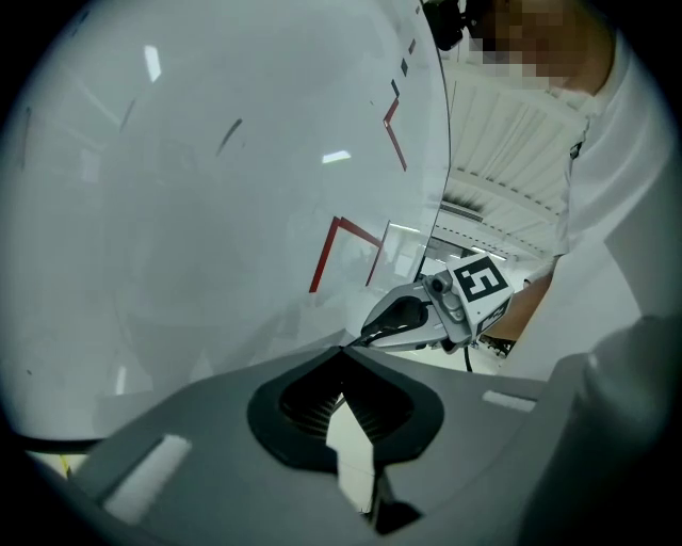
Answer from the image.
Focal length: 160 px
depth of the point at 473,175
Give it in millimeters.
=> 1947 millimeters.
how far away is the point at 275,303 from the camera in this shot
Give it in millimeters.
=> 130 millimeters.
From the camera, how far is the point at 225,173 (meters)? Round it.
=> 0.07 meters.
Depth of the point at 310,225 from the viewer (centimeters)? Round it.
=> 13 centimeters.
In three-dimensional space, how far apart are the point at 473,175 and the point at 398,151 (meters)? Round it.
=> 3.03 meters.
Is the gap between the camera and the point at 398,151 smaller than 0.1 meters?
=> No.
